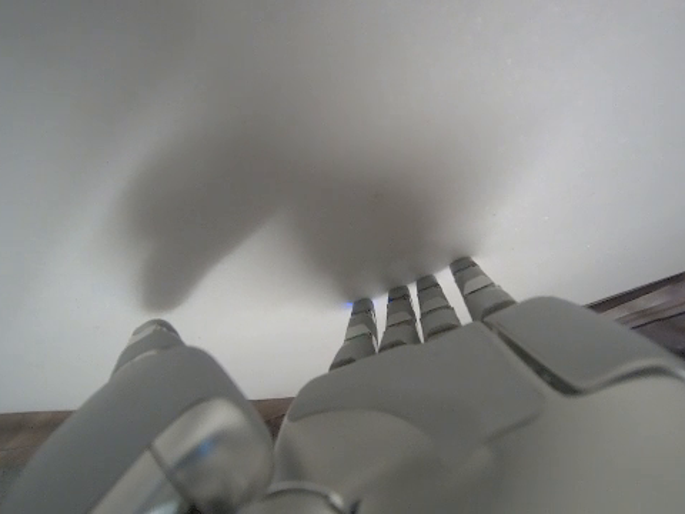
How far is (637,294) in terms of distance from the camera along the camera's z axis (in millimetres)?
427

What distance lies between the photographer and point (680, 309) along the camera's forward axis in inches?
15.54

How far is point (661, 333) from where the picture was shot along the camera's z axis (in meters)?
0.403

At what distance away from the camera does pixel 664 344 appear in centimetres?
39.8

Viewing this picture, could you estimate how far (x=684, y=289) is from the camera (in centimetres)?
39.5
